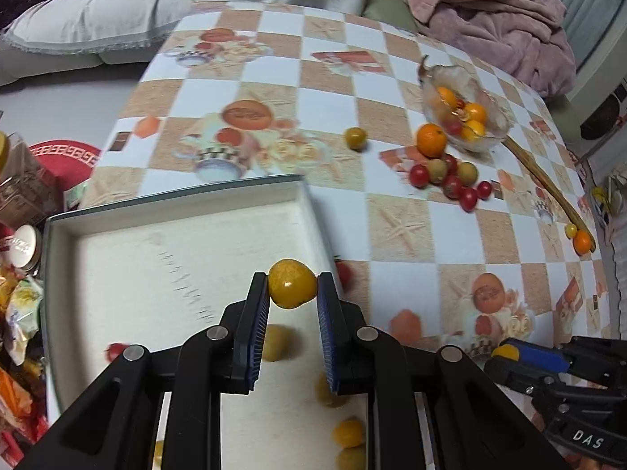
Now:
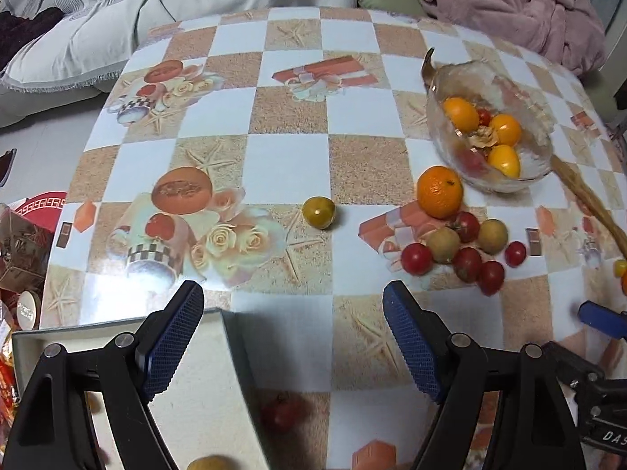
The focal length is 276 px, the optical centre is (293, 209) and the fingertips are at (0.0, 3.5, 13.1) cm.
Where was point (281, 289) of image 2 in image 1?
[329, 184]
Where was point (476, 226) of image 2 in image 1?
[455, 165]
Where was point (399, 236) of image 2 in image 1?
[405, 164]
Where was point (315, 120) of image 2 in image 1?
[345, 87]
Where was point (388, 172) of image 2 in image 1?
[395, 126]
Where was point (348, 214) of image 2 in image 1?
[372, 145]
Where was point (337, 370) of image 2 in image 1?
[371, 245]
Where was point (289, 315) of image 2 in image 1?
[335, 202]
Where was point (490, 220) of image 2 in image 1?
[465, 162]
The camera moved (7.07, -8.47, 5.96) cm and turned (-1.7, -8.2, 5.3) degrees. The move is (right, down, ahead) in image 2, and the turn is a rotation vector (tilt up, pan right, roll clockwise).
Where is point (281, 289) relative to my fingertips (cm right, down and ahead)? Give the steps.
Match in image 1: (329, 184)
Lens distortion: small
Without the rotation = (329, 184) rotated by (1.7, 8.2, -5.3) degrees = (367, 170)
Disparity in y = 170 - 289 = -119 px
Pixels from centre = 170 - 209 = -39 px
Depth = (focal length × move down - pixels from centre × move ahead) / disparity = (276 × (-8.47) - (-39) × 5.96) / (-119) = (-2337.72 - (-232.44)) / (-119) = -2105.28 / (-119) = 17.7 cm
Right of the camera = (x - centre x) × depth / focal length = (281 - 293) × 17.7 / 276 = -0.8 cm
Down from the camera = (y - centre y) × depth / focal length = (289 - 209) × 17.7 / 276 = 5.1 cm
From the fingertips = (right, down, depth) - fingertips = (-0.8, 5.1, 17.7) - (0.0, 3.5, 13.1) = (-0.8, 1.6, 4.6) cm
Is that point where the fingertips would close? no
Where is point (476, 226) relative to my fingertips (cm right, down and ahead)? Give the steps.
Match in image 1: (455, 165)
Lens distortion: too large to triangulate
Estimated depth ≈ 16.5 cm
Right of the camera ≈ 13.0 cm
Down from the camera ≈ 1.2 cm
From the fingertips = (right, down, depth) - fingertips = (13.0, 1.2, 16.5) - (0.0, 3.5, 13.1) = (13.0, -2.3, 3.4) cm
Is that point where the fingertips would close? no
